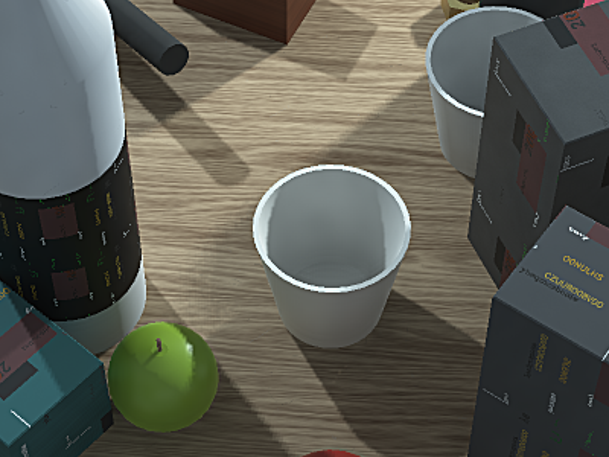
Query: Depth of the point at (67,241) from the viewer (centimeters)? A rough figure will do.
Result: 95 cm
Query: Between the box at (574,378) and the point at (331,323), what's closest to the camera?
Result: the box at (574,378)
Query: If I'm looking through this camera, how far away is the bottle at (41,128) (centimeters)? A rough figure will do.
Result: 87 cm
Query: Say the depth of the point at (15,302). Answer in centimeters. A rough figure will do.
Result: 98 cm
